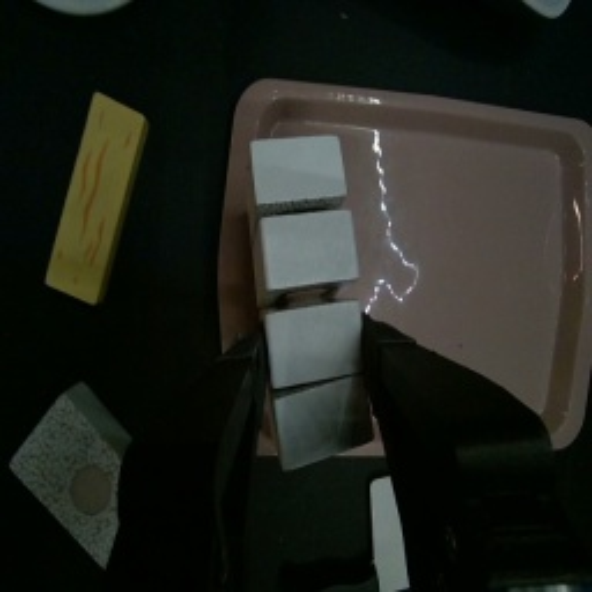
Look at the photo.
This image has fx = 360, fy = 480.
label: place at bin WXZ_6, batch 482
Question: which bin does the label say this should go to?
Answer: bin WXZ_6

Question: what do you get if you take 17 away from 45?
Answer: 45 minus 17 is 28.

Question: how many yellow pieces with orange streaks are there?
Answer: there's just one yellow piece with orange streaks.

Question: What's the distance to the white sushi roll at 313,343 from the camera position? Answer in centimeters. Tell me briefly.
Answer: Roughly 12.9 cm.

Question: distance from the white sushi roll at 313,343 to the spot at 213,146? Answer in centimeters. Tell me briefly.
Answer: ~11.5 cm

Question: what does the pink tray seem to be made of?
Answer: shiny plastic, by the look of it

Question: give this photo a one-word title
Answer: gripping

